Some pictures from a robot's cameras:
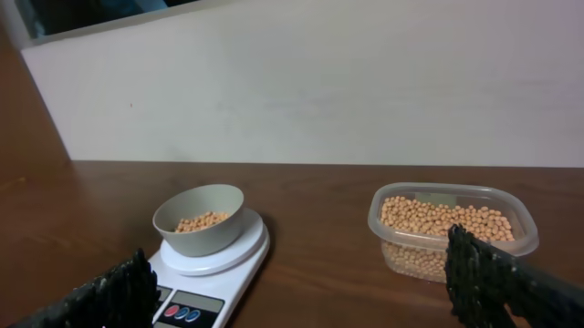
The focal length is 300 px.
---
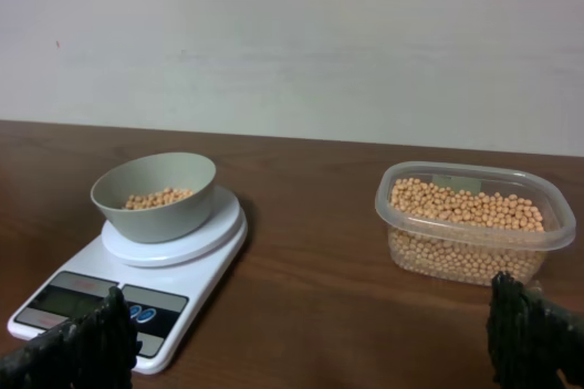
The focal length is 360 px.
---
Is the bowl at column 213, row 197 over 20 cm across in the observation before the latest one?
No
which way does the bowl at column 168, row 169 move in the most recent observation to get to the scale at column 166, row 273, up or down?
Down
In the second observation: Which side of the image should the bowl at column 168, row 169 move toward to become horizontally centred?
Right
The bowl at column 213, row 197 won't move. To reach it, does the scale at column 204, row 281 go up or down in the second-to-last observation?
Up
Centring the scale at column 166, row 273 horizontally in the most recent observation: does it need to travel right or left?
Right
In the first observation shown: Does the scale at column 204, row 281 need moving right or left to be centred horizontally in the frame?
Right
